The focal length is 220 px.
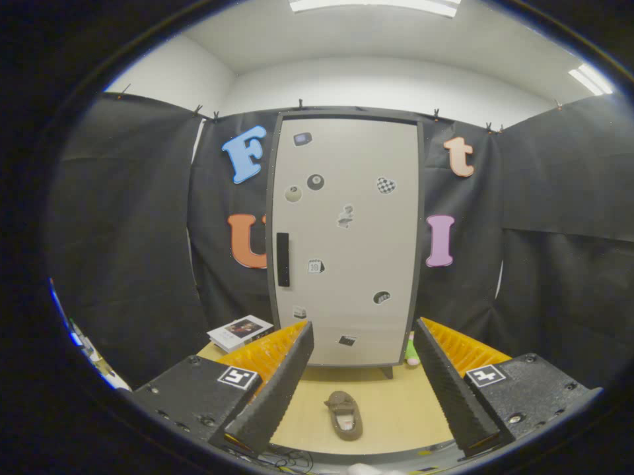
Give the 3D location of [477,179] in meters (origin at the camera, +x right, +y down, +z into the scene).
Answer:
(0.825, -0.371, 0.878)

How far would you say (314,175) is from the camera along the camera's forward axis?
0.485 meters

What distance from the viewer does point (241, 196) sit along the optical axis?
105.4 centimetres

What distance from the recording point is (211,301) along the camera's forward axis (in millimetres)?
1091

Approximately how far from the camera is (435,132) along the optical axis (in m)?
0.903

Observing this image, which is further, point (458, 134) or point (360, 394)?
point (458, 134)

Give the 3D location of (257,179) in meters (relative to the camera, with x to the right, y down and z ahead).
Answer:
(-0.314, -0.335, 1.045)

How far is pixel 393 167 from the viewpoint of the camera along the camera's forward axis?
0.455 metres

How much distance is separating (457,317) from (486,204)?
2.515 feet

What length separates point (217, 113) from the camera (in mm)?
1062

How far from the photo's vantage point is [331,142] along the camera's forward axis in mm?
473

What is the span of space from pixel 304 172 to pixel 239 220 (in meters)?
0.669

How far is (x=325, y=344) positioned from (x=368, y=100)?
131.3 cm

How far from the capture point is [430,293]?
39.25 inches

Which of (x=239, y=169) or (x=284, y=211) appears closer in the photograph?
(x=284, y=211)

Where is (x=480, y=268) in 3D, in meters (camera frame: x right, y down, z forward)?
(0.876, 0.187, 0.919)

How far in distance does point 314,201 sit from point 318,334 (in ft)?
1.290

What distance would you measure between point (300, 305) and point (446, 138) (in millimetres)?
1149

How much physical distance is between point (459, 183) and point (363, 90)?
0.820 metres

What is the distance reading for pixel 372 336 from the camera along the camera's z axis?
0.517m

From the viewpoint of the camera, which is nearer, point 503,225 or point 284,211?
point 284,211
